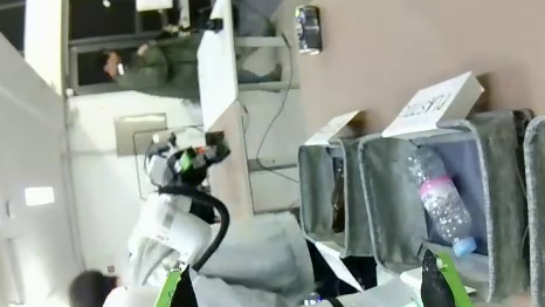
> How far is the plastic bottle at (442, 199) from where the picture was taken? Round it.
57 cm
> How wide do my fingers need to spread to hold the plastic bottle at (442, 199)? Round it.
5 cm
